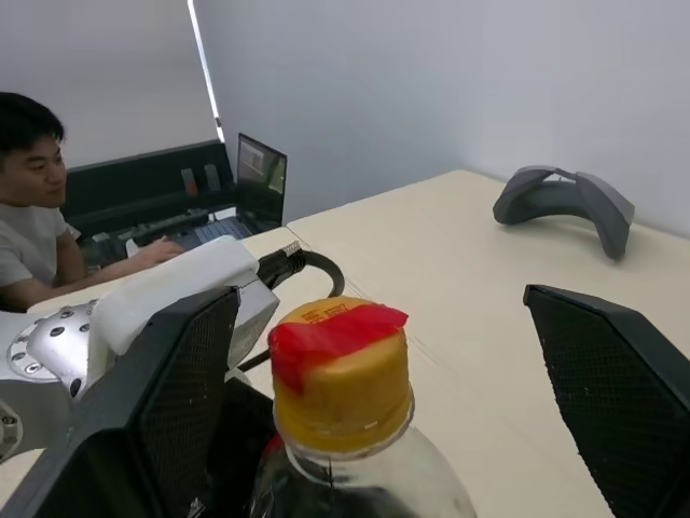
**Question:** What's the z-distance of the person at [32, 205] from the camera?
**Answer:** 909 mm.

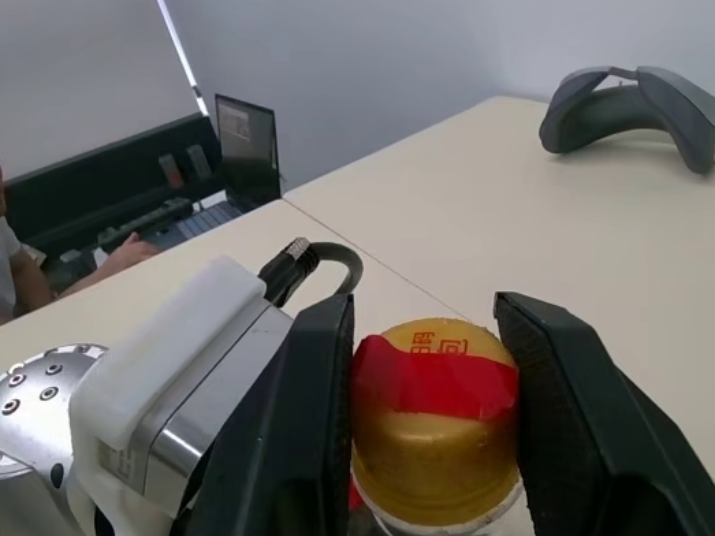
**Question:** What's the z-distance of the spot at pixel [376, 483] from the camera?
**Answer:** 83 mm.

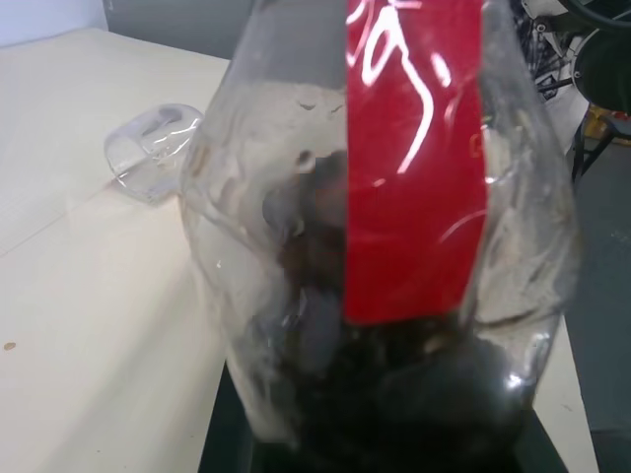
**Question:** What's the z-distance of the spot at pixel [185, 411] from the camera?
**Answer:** 203 mm.

